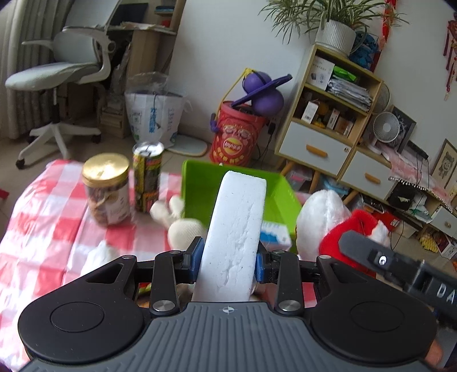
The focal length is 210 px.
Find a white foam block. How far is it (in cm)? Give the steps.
Position in the image: (234, 237)
Opposite edges: (207, 234), (257, 247)
Apparent size = sqrt((257 - 207)**2 + (247 - 234)**2) = 52 px
Real size ~ 2.8 cm
Depth = focal length * real size / apparent size = 210 * 2.8 / 52 = 11.3 cm
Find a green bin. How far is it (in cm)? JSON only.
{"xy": [196, 183], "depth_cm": 49.1}
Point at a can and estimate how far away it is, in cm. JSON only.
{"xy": [147, 177], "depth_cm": 34.5}
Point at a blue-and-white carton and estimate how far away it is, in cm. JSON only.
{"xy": [275, 234], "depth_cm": 28.8}
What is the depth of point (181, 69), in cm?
117.5
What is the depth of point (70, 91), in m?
1.11
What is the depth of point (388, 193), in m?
1.03
